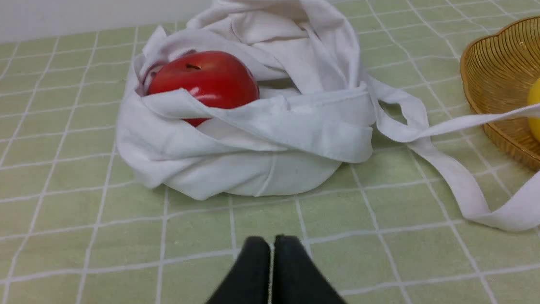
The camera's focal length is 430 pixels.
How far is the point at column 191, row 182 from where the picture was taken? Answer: approximately 26.5 centimeters
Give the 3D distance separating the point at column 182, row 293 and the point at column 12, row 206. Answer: approximately 15.5 centimeters
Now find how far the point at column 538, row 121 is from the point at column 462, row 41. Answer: approximately 16.9 centimeters
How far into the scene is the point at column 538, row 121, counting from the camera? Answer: approximately 30.8 centimeters
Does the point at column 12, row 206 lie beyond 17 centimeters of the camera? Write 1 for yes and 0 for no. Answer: 1
